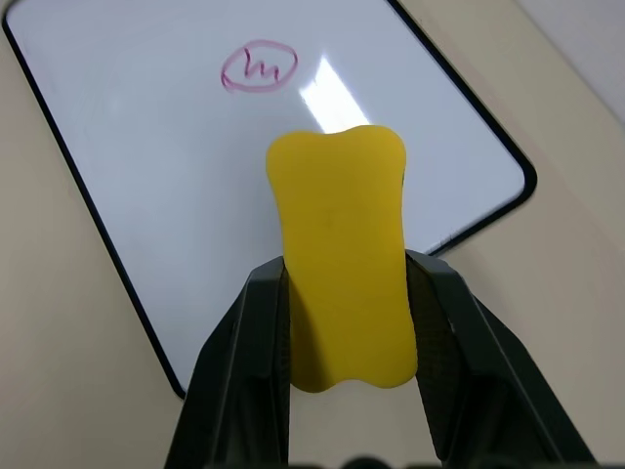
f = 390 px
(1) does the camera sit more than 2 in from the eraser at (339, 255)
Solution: Yes.
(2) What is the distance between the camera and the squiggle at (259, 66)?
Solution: 0.198 m from the camera.
